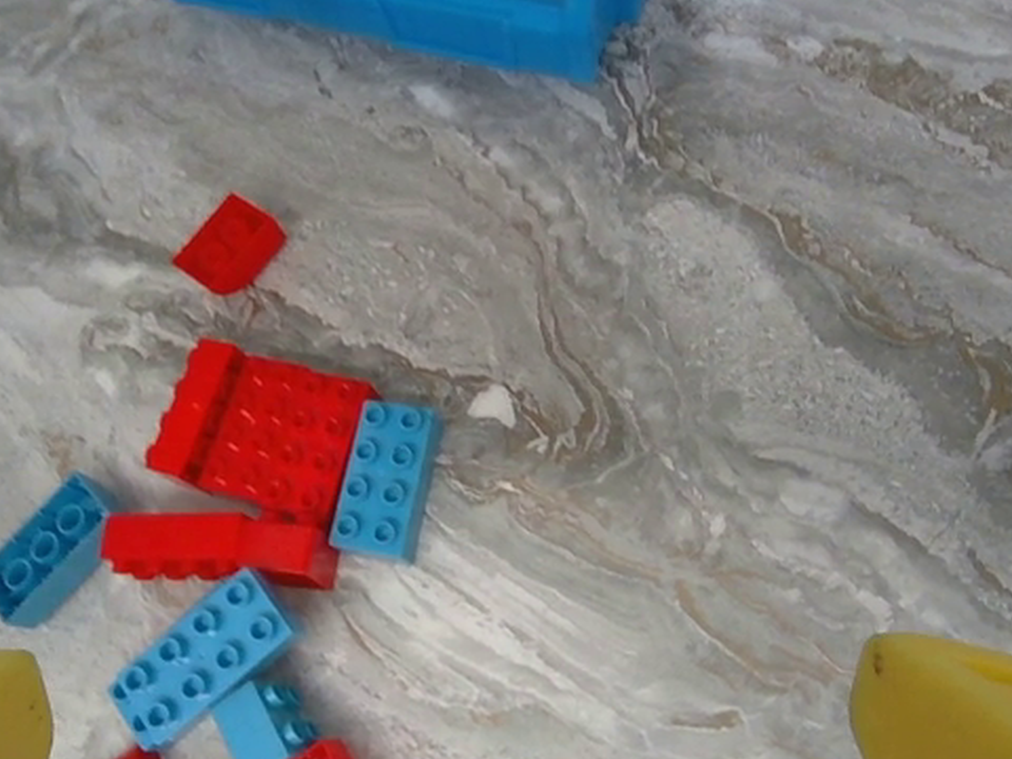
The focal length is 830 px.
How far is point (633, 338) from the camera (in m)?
0.360
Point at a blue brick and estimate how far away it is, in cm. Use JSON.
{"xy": [239, 627], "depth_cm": 30.7}
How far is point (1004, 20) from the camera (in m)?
0.379
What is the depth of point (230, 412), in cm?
36.7
